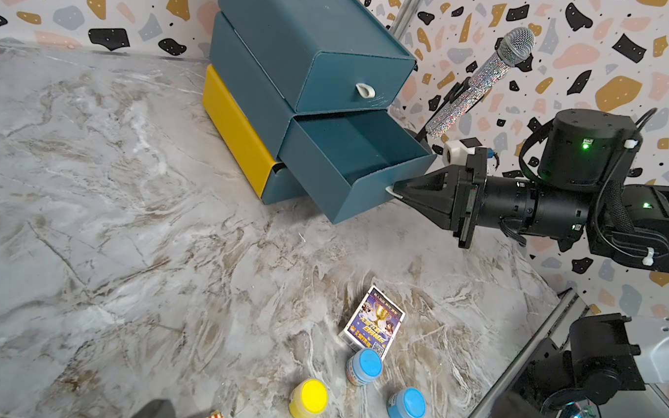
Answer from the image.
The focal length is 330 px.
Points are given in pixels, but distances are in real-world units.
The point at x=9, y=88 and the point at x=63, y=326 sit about 31.1 cm from each other.
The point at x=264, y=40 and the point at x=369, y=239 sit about 30.7 cm from each other.
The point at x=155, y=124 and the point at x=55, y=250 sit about 21.7 cm from each other.
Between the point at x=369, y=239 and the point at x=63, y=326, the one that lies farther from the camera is the point at x=369, y=239.
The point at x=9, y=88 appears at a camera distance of 41.5 cm.
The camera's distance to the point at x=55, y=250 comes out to 32.9 cm.
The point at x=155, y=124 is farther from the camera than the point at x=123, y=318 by 16.3 cm.
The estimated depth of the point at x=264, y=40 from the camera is 38.3 cm.
